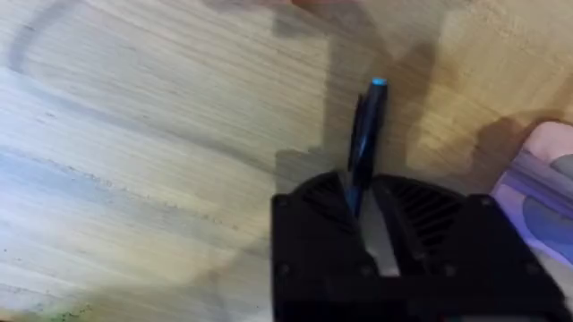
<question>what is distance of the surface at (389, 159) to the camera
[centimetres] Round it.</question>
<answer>about 20 cm</answer>
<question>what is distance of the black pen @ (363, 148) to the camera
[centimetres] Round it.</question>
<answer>about 20 cm</answer>
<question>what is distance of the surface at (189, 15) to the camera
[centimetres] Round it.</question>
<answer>about 17 cm</answer>
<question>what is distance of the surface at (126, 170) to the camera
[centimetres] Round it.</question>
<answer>about 20 cm</answer>
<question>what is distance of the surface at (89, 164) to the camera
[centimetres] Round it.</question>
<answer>about 20 cm</answer>
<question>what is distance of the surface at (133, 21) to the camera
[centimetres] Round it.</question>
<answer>about 17 cm</answer>
